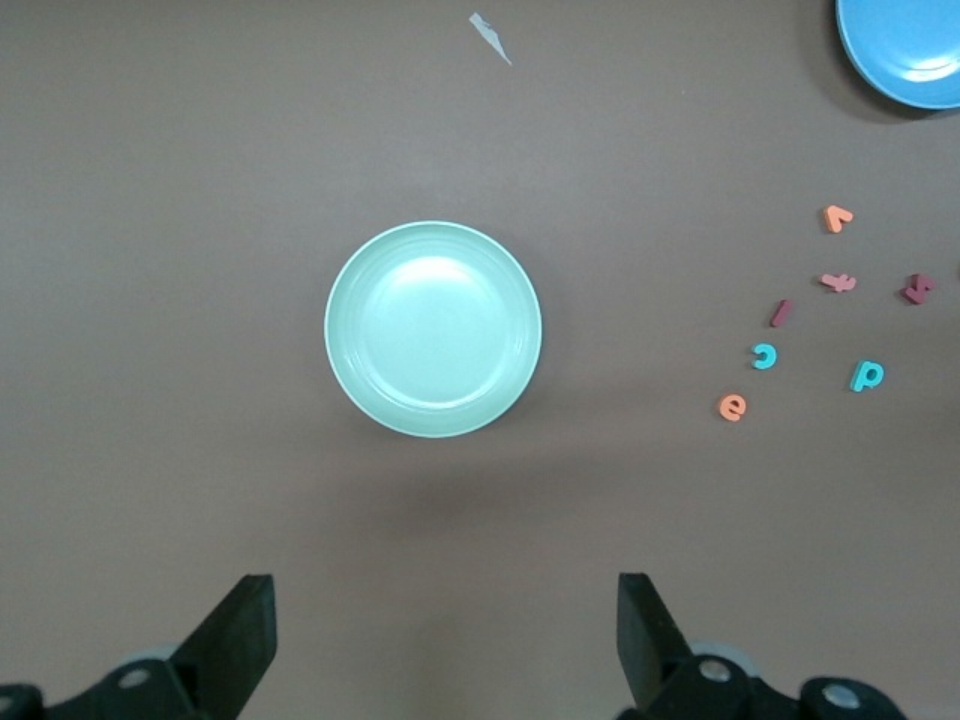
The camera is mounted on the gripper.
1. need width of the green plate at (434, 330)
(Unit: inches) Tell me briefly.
The green plate at (434, 330) is roughly 7.8 inches across.
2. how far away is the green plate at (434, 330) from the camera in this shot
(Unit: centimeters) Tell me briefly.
The green plate at (434, 330) sits 54.8 centimeters from the camera.
